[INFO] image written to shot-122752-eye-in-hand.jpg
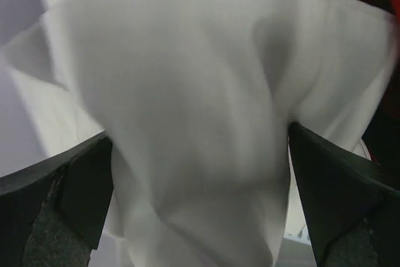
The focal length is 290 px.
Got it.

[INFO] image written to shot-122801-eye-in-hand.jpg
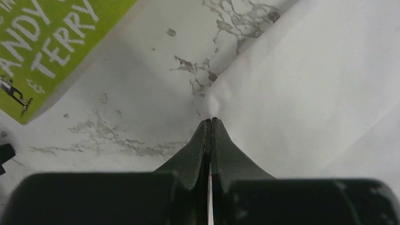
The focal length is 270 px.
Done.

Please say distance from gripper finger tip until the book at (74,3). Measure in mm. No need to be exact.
I estimate 89mm.
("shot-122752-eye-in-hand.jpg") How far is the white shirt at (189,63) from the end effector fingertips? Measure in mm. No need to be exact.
41mm.
